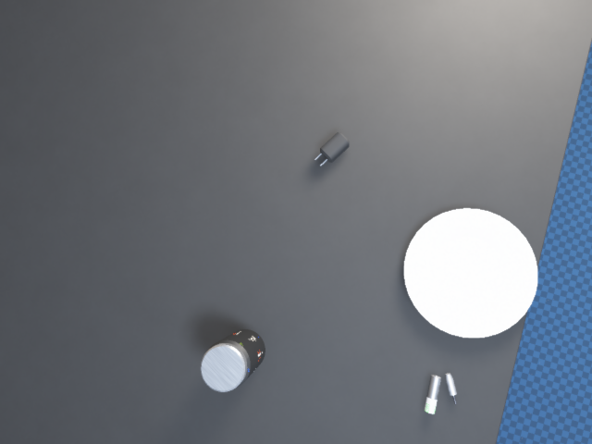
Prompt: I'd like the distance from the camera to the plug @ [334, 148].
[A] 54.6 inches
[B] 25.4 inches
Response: B

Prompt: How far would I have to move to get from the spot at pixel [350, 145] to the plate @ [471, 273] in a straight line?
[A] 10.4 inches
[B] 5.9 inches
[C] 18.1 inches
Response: A

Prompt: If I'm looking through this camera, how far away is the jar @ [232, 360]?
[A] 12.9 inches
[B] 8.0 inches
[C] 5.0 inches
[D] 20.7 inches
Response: D

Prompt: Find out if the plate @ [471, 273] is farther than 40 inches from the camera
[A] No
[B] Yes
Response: A

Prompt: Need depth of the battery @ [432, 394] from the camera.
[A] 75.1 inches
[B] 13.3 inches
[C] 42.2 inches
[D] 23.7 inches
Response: D

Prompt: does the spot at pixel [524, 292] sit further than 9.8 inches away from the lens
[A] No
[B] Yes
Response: B

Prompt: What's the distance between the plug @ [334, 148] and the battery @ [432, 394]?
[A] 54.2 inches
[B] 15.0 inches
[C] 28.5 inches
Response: B

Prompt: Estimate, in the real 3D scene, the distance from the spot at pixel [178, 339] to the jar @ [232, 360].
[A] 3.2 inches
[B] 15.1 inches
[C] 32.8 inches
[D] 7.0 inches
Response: D

